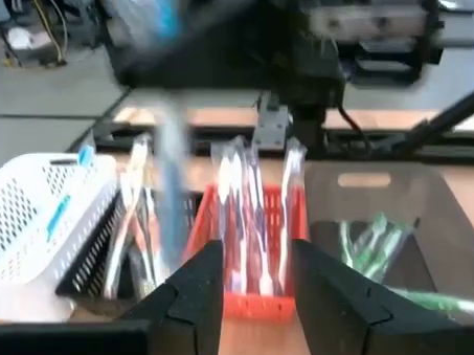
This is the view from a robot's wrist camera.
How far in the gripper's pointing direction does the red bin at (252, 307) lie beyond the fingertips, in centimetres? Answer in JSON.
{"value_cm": 15.0}
